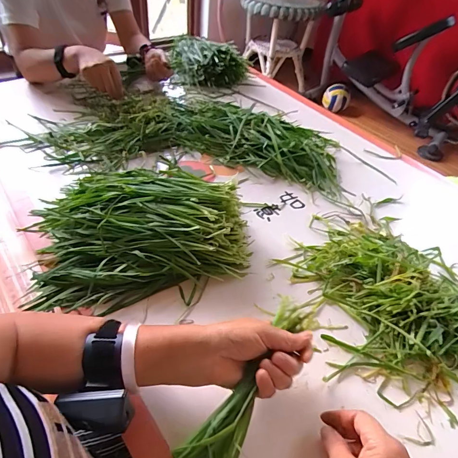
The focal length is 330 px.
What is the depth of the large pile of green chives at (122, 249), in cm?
49.6
